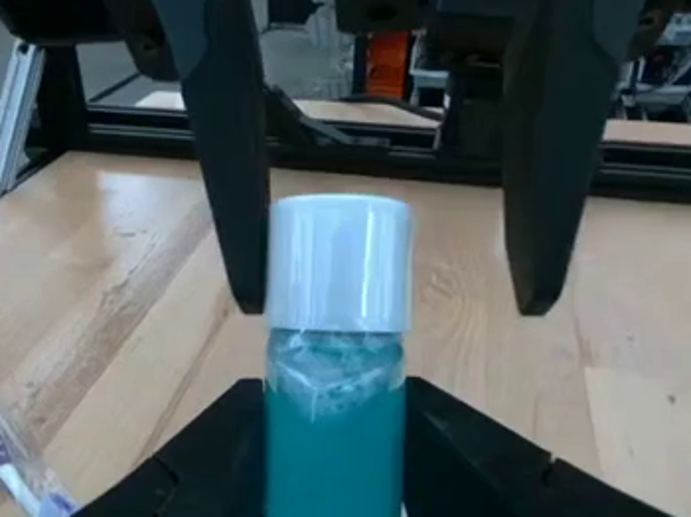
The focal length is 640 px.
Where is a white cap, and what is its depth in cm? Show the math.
Position in the image: (336, 259)
Edges: (270, 260), (412, 265)
Size in the image = √((412 - 270)² + (265 - 260)²) = 142 px
Actual size ≈ 2.1 cm
Depth = focal length × actual size / size in the image = 640 × 2.1 / 142 = 9.5 cm
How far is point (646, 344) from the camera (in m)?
0.330
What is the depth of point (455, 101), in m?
0.483
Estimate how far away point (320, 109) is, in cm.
62.4
